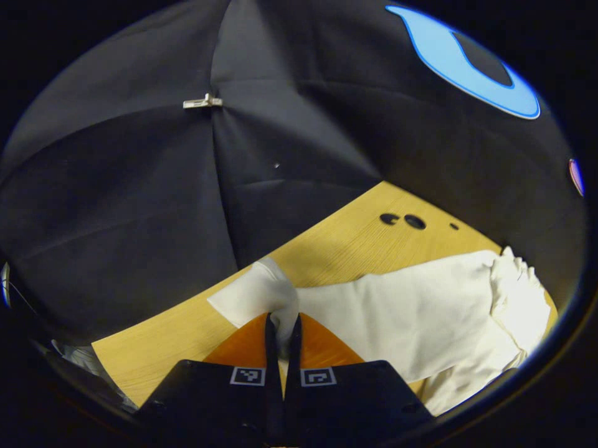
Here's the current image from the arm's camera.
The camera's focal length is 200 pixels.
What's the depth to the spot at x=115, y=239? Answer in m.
The depth is 0.39m.
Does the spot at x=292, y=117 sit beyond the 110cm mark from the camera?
no
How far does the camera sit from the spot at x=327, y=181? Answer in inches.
Depth: 22in.
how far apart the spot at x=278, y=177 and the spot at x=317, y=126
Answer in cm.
Around 20cm.
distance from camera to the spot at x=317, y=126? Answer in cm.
Roughly 47cm.
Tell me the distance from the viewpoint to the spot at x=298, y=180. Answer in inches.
The depth is 22in.
